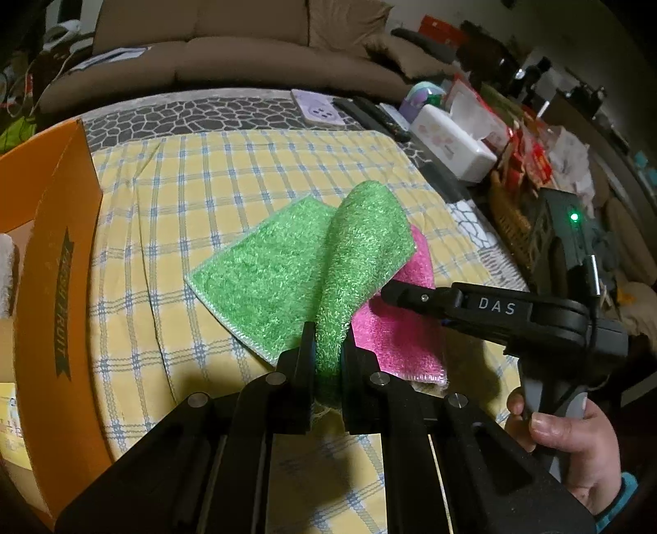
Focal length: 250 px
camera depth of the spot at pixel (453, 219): 34.1 centimeters
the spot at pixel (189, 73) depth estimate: 59.1 centimeters
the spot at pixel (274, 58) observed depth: 70.5 centimeters
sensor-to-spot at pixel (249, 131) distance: 30.9 centimeters
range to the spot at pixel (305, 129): 36.2 centimeters
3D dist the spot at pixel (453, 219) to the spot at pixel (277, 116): 32.7 centimeters
